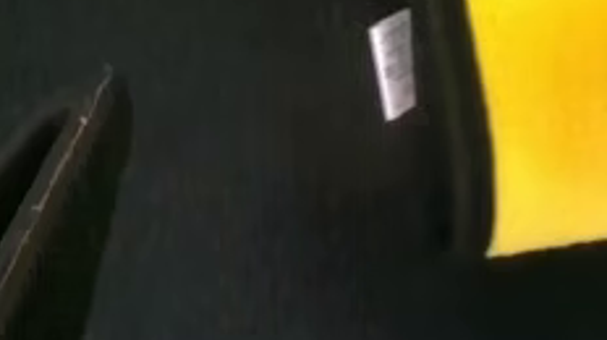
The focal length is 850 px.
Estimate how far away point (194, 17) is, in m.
0.211
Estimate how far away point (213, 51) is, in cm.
21.3
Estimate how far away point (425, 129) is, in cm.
22.0
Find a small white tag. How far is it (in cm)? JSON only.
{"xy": [391, 32], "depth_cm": 21.4}
